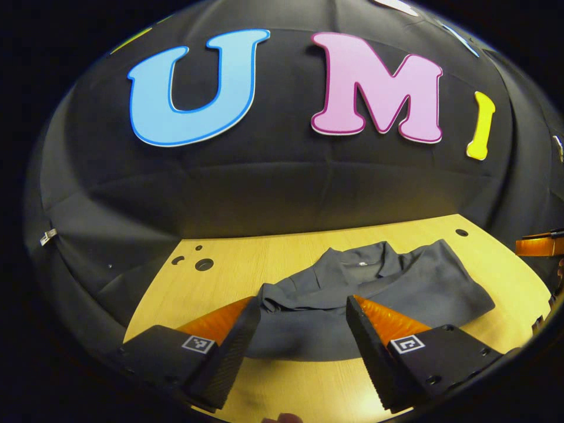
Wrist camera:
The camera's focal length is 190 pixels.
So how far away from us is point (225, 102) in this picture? Around 0.297 metres.
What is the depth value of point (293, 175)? The camera is 0.422 metres from point (293, 175).
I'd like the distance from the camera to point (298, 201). Maybe 0.474 metres.
